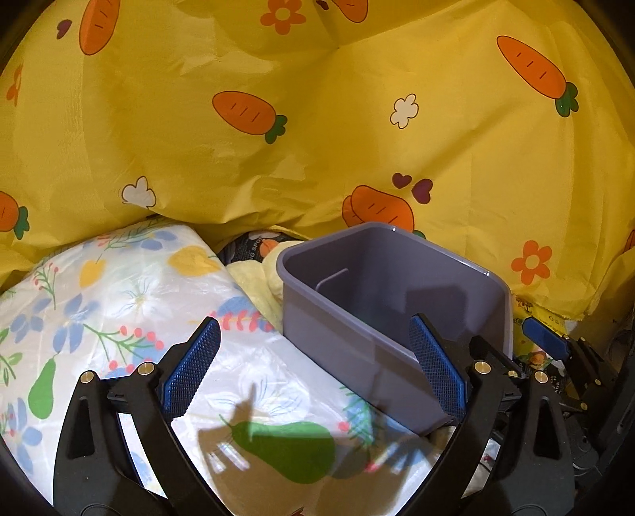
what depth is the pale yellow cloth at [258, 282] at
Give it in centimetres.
39.9 centimetres

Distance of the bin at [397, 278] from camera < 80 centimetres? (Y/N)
Y

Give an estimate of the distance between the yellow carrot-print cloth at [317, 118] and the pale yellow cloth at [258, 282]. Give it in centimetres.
35.9 centimetres

